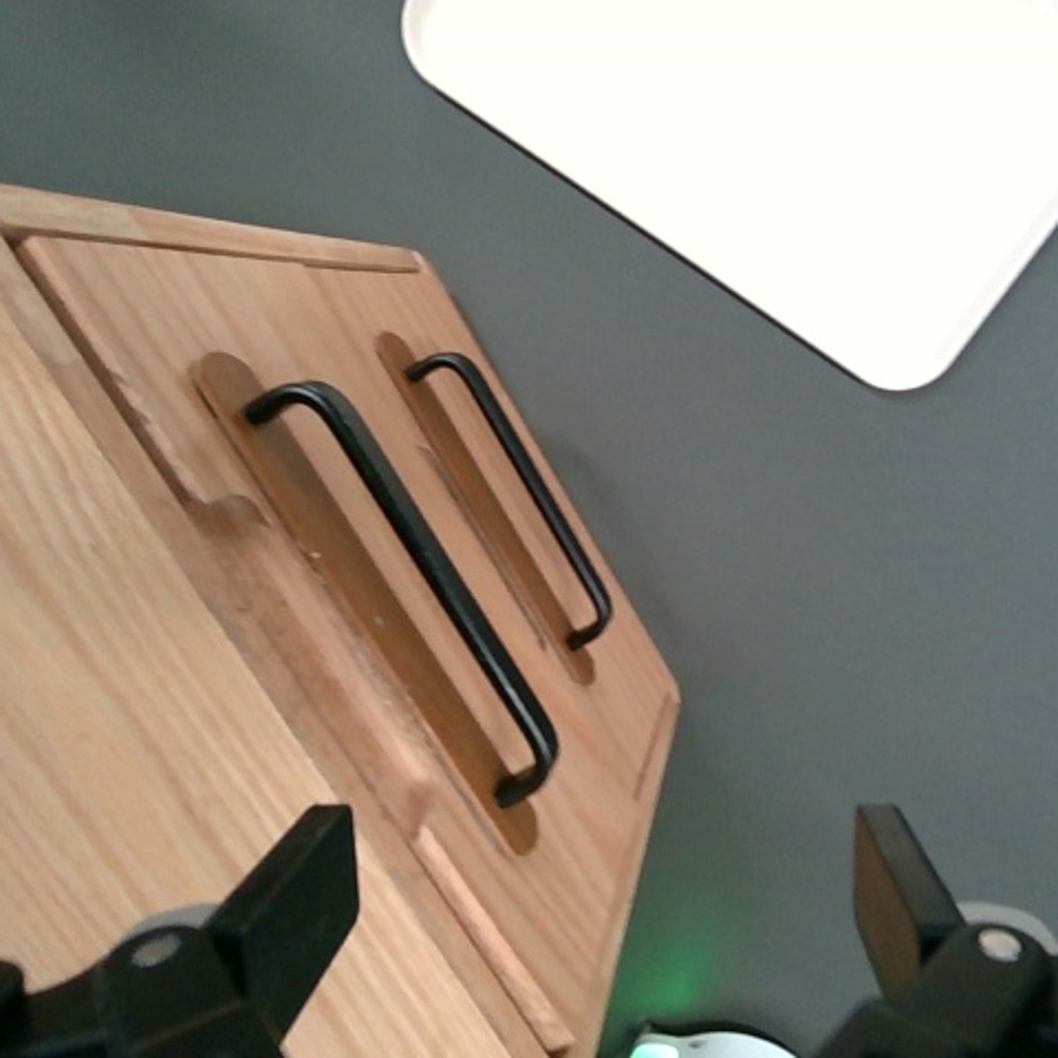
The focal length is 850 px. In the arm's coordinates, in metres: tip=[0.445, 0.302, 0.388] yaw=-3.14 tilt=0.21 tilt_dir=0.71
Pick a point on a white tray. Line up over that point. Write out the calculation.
White tray: pixel (862, 164)
Spot straight below the gripper: (738, 447)
Error right in the image ~ 0.070 m
Error up in the image ~ 0.165 m
Image right, in the arm's axes = (cos(yaw), sin(yaw)) = (cos(-3.14), sin(-3.14)) = (-1.000, -0.002)
Image up, in the arm's axes = (-sin(yaw), cos(yaw)) = (0.002, -1.000)
Move = error right * image right + error up * image up = 0.070 * (-1.000, -0.002) + 0.165 * (0.002, -1.000) = (-0.070, -0.165) m
Target = tip + move = (0.445, 0.302) + (-0.070, -0.165) = (0.375, 0.137) m
Length of the move = sqrt((-0.070)**2 + (-0.165)**2) = 0.179 m
Lined up before the move (within 0.02 m)? 0.179 >= 0.02, so no
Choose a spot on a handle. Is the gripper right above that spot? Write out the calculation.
Handle: pixel (322, 397)
Spot straight below the gripper: (738, 447)
Error right in the image ~ -0.117 m
Error up in the image ~ 0.064 m
Image right, in the arm's axes = (cos(yaw), sin(yaw)) = (cos(-3.14), sin(-3.14)) = (-1.000, -0.002)
Image up, in the arm's axes = (-sin(yaw), cos(yaw)) = (0.002, -1.000)
Move = error right * image right + error up * image up = -0.117 * (-1.000, -0.002) + 0.064 * (0.002, -1.000) = (0.117, -0.064) m
Target = tip + move = (0.445, 0.302) + (0.117, -0.064) = (0.562, 0.238) m
Length of the move = sqrt(0.117**2 + (-0.064)**2) = 0.133 m
Lined up (within 0.02 m)? 0.133 >= 0.02, so no
